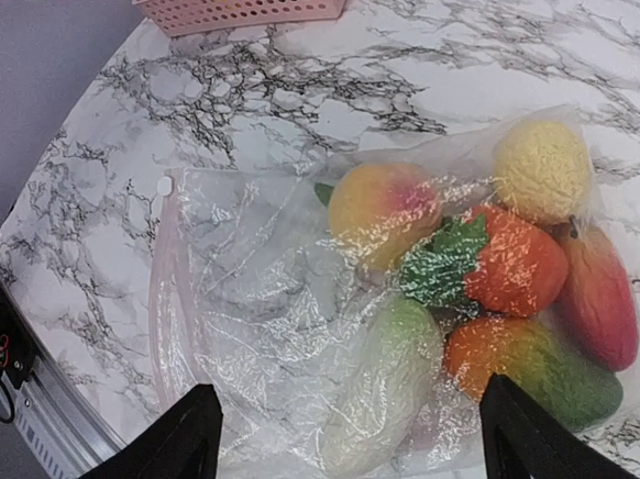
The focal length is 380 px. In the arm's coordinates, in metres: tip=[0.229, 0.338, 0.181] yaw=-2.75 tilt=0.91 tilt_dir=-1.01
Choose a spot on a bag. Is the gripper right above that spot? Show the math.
Bag: pixel (348, 325)
Going straight down, the gripper lands at: (392, 387)
Error right in the picture ≈ -0.036 m
Error up in the picture ≈ 0.044 m
Picture right, in the arm's axes = (cos(yaw), sin(yaw)) = (cos(-2.75), sin(-2.75)) = (-0.924, -0.382)
Picture up, in the arm's axes = (-sin(yaw), cos(yaw)) = (0.382, -0.924)
Move = error right × picture right + error up × picture up = -0.036 × (-0.924, -0.382) + 0.044 × (0.382, -0.924) = (0.050, -0.027) m
New position = tip + move = (0.229, 0.338) + (0.050, -0.027) = (0.279, 0.311) m
Distance to move = √(0.050² + (-0.027)²) = 0.057 m
Lined up (within 0.02 m)? 0.057 ≥ 0.02, so no
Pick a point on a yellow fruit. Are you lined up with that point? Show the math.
Yellow fruit: pixel (541, 159)
Going straight down, the gripper lands at: (392, 387)
Error right in the picture ≈ 0.099 m
Error up in the picture ≈ 0.120 m
Picture right, in the arm's axes = (cos(yaw), sin(yaw)) = (cos(-2.75), sin(-2.75)) = (-0.924, -0.382)
Picture up, in the arm's axes = (-sin(yaw), cos(yaw)) = (0.382, -0.924)
Move = error right × picture right + error up × picture up = 0.099 × (-0.924, -0.382) + 0.120 × (0.382, -0.924) = (-0.046, -0.149) m
New position = tip + move = (0.229, 0.338) + (-0.046, -0.149) = (0.183, 0.189) m
Distance to move = √((-0.046)² + (-0.149)²) = 0.156 m
Lined up (within 0.02 m)? 0.156 ≥ 0.02, so no
